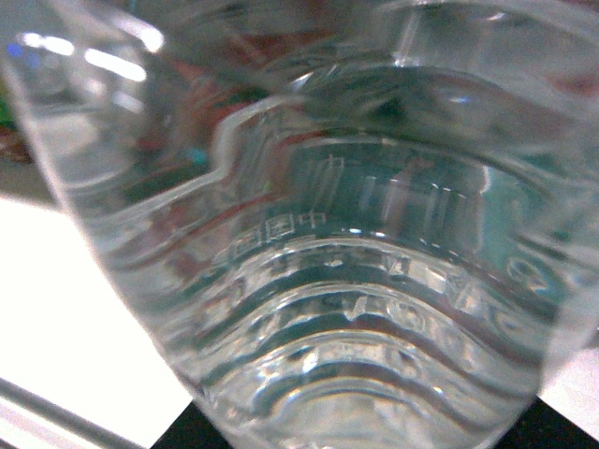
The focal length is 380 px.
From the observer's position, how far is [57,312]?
0.225m

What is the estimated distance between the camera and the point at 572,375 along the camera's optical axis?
0.543 feet

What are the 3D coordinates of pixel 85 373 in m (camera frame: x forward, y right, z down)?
(0.197, -0.117, 0.075)

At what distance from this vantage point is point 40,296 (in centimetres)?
23.5

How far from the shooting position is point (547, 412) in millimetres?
65

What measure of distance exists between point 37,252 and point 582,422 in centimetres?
32.7

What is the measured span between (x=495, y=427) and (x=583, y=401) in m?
0.135

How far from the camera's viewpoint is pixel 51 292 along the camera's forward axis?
0.236 meters

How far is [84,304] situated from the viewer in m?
0.227

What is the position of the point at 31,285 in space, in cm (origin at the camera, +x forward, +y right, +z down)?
(24.1, -17.8, 3.4)

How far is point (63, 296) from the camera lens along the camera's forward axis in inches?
9.15

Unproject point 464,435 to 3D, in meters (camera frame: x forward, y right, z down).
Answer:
(0.071, 0.030, 0.039)

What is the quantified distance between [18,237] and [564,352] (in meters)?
0.347

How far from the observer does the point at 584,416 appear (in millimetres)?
155

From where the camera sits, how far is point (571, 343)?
0.542ft
